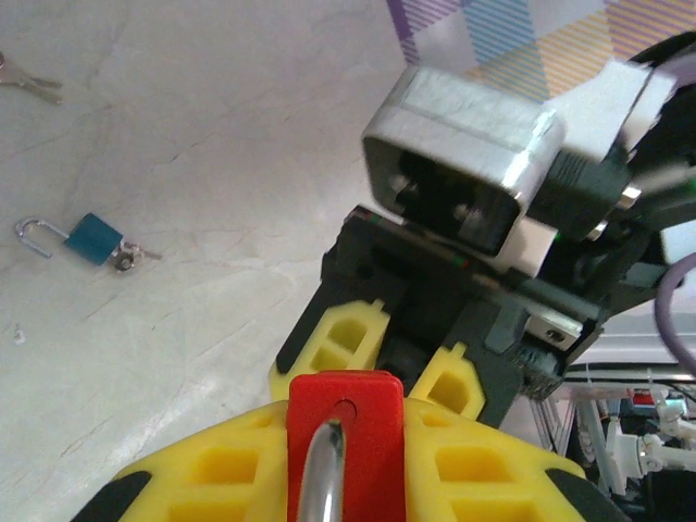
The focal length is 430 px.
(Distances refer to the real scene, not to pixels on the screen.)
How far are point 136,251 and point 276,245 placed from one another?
131 millimetres

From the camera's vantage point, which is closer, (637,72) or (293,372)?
(637,72)

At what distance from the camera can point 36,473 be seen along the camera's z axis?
23.2 centimetres

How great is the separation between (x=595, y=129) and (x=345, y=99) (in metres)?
0.451

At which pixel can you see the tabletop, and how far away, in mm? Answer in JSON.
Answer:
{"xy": [196, 141], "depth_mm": 341}

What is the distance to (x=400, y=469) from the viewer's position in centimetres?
7.3

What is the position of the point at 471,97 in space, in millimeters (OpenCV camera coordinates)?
(29, -37, 95)

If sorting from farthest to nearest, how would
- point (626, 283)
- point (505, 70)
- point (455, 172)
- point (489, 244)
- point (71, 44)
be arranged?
point (505, 70)
point (71, 44)
point (626, 283)
point (489, 244)
point (455, 172)

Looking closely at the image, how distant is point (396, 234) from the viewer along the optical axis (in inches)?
6.08

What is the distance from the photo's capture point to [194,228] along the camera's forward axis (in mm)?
329

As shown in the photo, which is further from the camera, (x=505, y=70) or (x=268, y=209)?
(x=505, y=70)

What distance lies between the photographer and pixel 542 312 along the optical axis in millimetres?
143

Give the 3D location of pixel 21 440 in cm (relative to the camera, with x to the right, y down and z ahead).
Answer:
(-17.4, 9.7, 22.9)

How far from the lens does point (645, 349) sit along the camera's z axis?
59.4 centimetres

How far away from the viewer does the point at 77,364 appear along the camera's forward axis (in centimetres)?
25.5

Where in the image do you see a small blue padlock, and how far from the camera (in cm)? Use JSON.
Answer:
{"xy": [92, 237], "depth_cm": 26.2}

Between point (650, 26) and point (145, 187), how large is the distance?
2.108 ft

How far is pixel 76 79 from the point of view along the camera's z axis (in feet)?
0.912

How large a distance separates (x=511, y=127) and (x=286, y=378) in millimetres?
94
